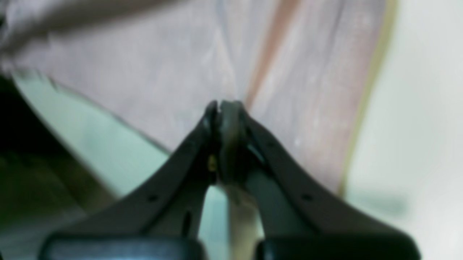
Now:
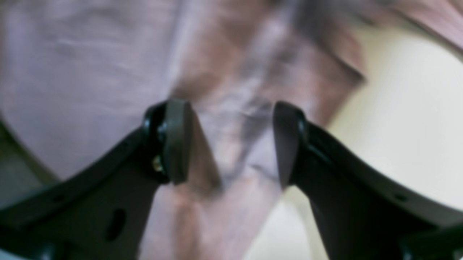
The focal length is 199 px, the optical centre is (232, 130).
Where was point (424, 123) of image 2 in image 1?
out of view
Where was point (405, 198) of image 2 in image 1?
on the gripper
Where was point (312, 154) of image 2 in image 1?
on the gripper
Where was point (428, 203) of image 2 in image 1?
on the gripper
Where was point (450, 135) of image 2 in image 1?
out of view
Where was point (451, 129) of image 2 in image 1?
out of view
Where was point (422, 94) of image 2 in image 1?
out of view
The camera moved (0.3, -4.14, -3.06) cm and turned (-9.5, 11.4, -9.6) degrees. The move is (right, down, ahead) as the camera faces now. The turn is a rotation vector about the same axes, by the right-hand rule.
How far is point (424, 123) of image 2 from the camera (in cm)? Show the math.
Match in image 1: out of view, so can't triangulate
Depth ≈ 10.4 cm
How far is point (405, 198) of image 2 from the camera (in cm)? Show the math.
Match in image 1: it moves with the camera, so can't triangulate
Depth ≈ 5.2 cm
